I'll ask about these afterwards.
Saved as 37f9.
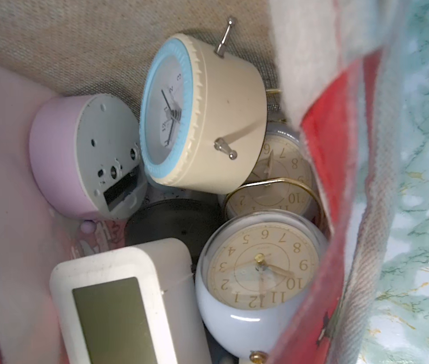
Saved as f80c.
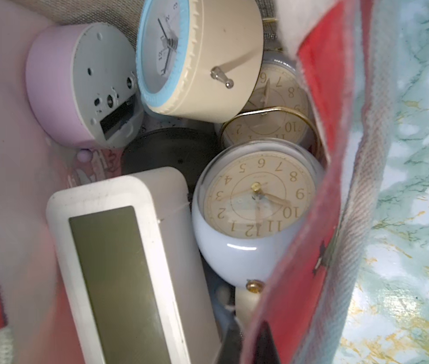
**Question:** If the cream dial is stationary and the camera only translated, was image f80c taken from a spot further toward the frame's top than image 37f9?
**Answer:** no

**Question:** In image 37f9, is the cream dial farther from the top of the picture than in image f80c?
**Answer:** yes

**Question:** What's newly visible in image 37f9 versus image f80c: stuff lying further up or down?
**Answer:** up

